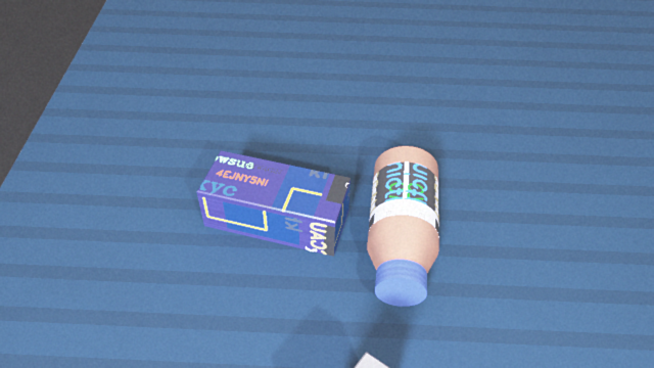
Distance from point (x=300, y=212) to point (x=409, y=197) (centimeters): 6.7
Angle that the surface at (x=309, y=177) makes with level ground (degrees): 0
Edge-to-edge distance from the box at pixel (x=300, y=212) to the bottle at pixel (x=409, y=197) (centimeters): 1.5
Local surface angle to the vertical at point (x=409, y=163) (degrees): 89
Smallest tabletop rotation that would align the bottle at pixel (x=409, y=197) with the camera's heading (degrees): 6
